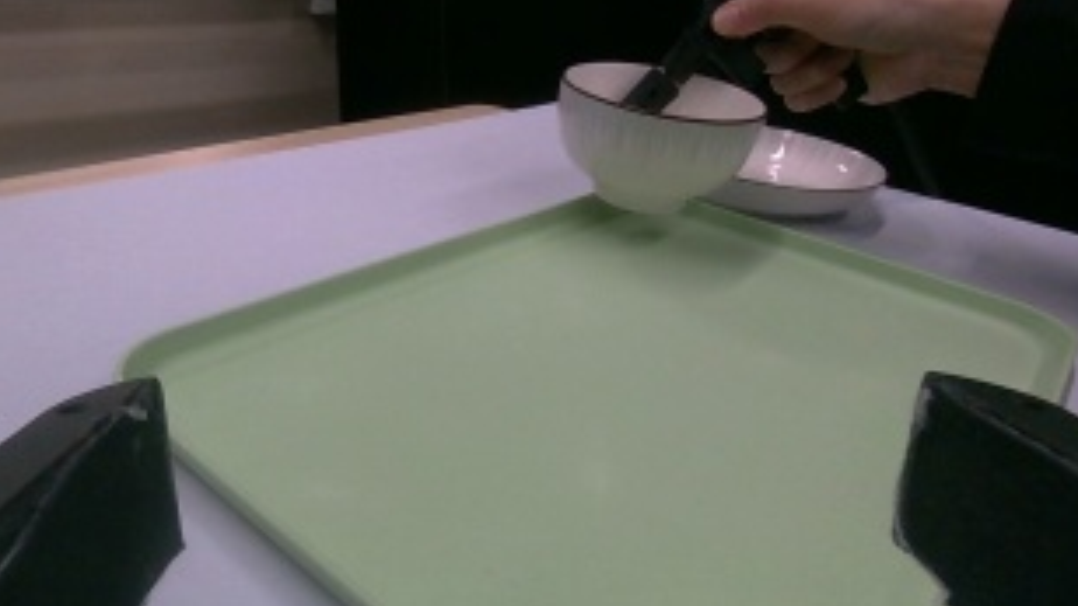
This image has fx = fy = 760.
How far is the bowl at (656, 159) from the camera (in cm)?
40.9
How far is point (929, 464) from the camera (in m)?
0.085
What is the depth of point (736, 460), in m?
0.273
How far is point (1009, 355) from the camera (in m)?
0.360
